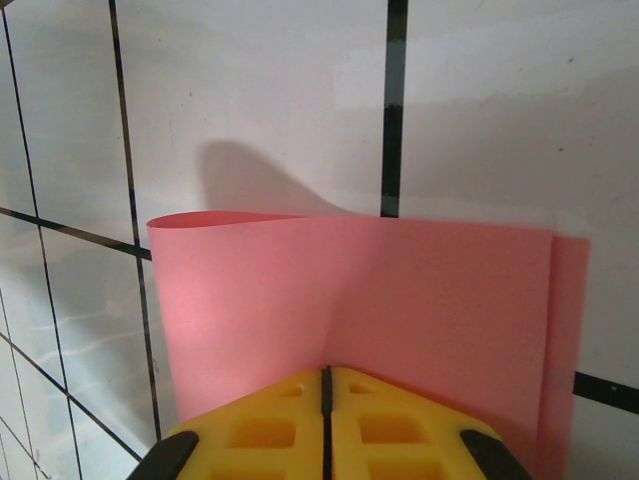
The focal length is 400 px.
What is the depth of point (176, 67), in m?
0.109
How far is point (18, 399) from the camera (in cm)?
30.1
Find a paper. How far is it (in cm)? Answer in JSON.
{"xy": [433, 307], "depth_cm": 7.3}
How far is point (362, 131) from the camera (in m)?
0.077
